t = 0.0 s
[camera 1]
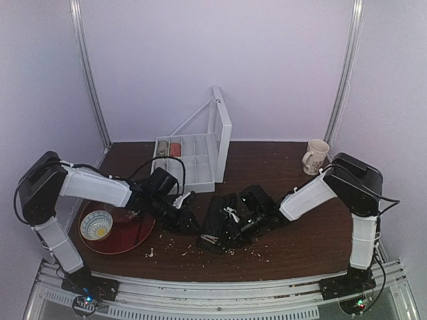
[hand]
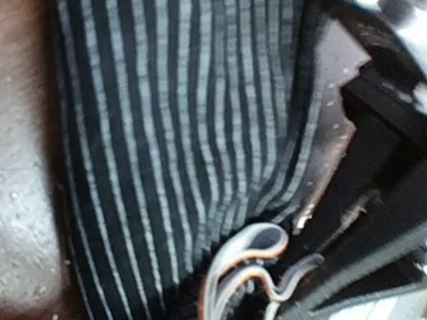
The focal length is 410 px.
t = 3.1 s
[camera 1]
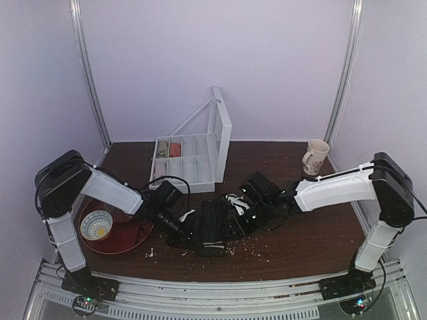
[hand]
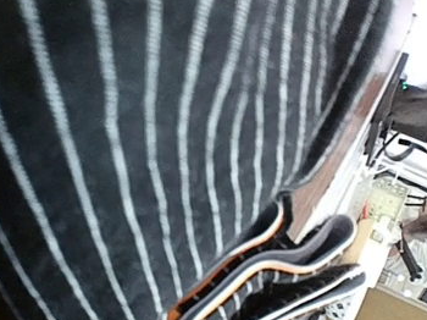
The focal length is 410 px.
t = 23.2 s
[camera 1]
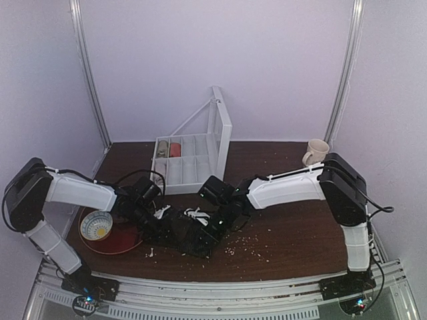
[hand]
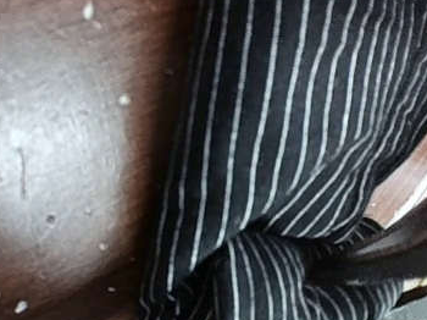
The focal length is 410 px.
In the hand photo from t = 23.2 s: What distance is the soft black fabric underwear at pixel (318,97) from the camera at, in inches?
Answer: 3.6 inches
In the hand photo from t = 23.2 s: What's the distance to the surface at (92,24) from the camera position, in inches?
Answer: 2.8 inches
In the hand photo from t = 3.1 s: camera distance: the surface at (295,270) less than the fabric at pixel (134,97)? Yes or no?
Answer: No
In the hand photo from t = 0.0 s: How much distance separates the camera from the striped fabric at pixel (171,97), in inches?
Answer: 3.9 inches
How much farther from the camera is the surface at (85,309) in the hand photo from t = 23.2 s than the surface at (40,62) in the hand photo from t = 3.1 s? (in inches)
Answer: 2.1 inches
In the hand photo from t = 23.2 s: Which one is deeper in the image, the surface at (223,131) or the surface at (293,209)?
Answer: The surface at (293,209)
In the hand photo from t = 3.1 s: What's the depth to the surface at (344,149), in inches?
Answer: 11.5 inches
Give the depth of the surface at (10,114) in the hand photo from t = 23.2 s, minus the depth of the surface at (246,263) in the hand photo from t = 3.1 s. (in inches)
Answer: -1.5 inches
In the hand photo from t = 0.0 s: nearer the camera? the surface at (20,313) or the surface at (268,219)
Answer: The surface at (20,313)
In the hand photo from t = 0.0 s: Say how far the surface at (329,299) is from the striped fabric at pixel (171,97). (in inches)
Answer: 3.6 inches
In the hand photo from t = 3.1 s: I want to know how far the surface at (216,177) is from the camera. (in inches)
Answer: 2.8 inches
